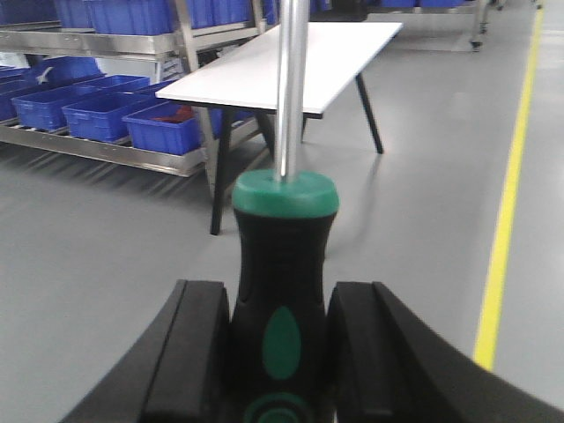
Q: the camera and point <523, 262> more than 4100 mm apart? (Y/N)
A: N.
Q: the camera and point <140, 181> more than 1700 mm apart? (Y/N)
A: Y.
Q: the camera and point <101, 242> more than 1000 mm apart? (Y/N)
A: Y.
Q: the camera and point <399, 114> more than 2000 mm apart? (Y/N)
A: Y.
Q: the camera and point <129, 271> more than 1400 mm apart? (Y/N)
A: Y.
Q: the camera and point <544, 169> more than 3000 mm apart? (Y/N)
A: N.
